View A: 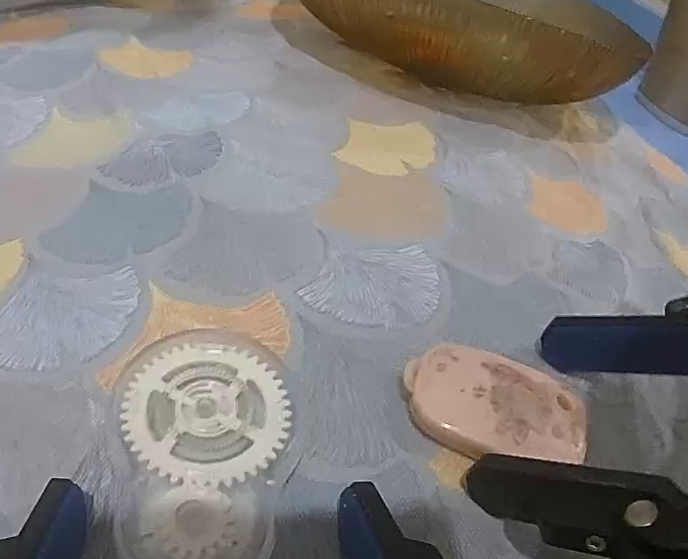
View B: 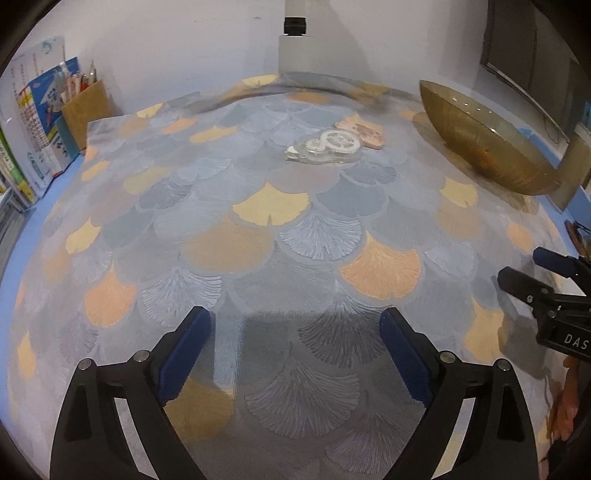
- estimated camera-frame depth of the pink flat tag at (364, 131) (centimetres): 21.8
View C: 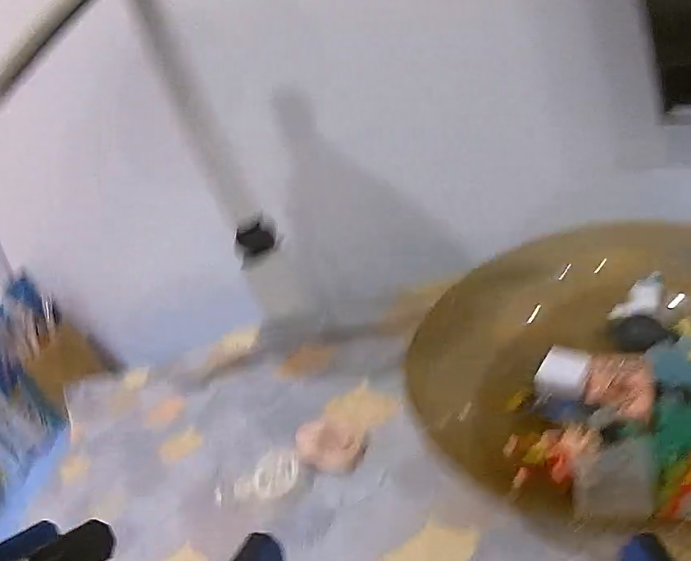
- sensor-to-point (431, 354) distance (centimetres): 30.6
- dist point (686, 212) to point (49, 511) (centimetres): 71.7
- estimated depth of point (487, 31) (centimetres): 34.5
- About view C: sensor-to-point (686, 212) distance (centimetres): 37.7
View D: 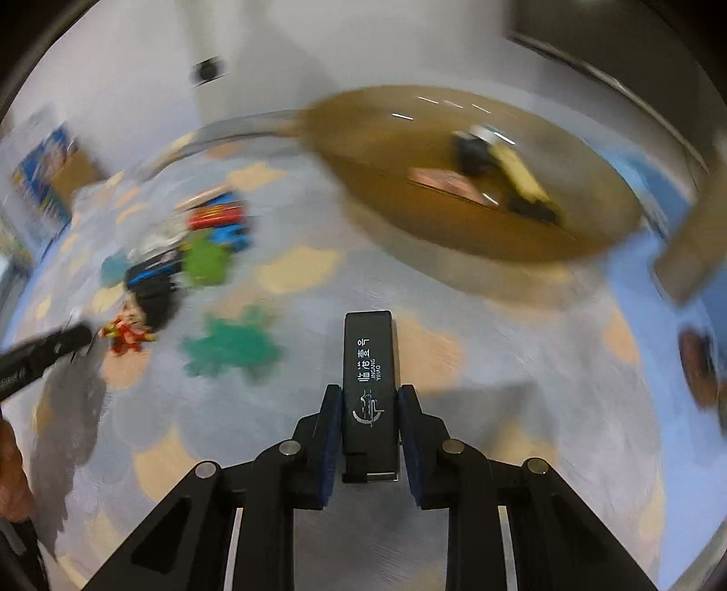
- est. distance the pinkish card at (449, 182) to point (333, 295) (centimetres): 13.0
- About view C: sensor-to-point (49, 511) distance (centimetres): 45.7
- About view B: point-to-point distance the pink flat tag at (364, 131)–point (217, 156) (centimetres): 15.8
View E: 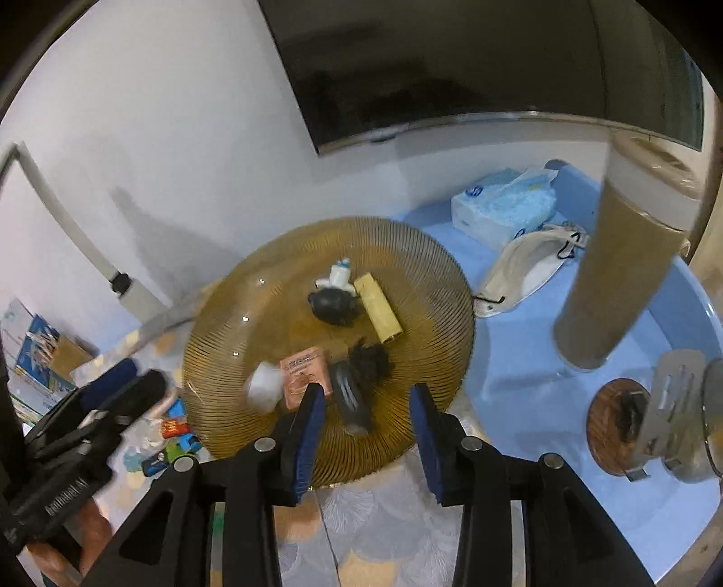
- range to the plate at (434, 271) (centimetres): 24.1
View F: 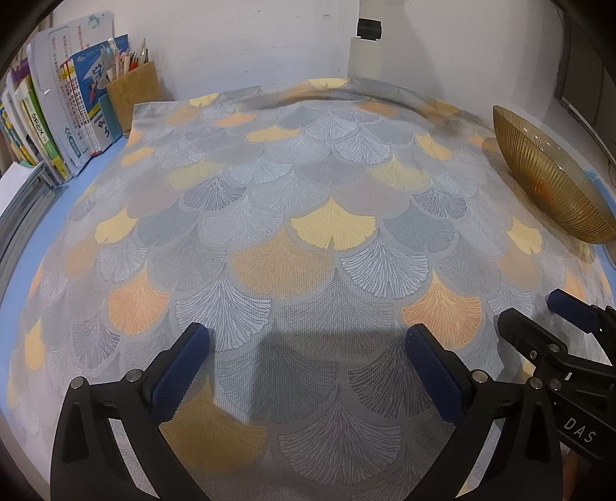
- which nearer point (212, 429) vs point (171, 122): point (212, 429)
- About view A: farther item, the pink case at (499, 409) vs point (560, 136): point (560, 136)
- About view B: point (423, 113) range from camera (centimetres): 29.5
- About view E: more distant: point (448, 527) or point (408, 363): point (408, 363)
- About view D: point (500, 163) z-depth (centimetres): 22.2
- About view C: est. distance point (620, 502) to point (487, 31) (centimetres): 33.5
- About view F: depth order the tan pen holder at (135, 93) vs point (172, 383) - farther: tan pen holder at (135, 93)
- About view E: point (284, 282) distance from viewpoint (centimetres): 30.7
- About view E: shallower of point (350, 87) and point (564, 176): point (350, 87)
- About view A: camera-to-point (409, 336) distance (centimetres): 15.8
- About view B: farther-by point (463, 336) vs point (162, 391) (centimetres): 4.4
